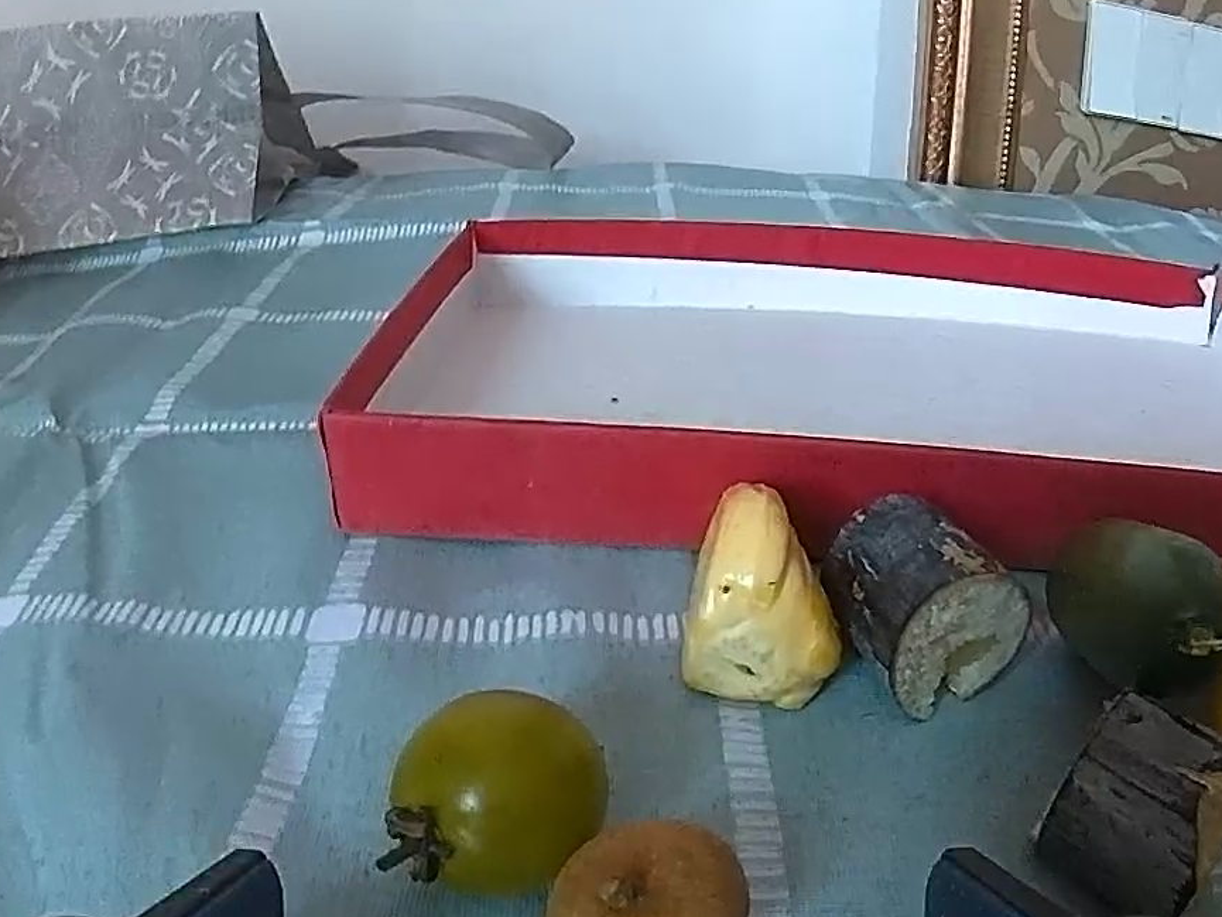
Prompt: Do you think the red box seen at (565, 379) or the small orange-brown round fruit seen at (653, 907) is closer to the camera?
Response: Between the red box seen at (565, 379) and the small orange-brown round fruit seen at (653, 907), the one closer to the camera is the small orange-brown round fruit.

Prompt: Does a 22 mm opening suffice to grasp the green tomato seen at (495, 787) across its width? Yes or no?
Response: no

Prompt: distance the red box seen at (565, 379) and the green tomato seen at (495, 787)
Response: The distance from the red box seen at (565, 379) to the green tomato seen at (495, 787) is 21.2 cm.

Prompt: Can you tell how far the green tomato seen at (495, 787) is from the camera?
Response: The distance from the camera to the green tomato seen at (495, 787) is 15.7 cm.

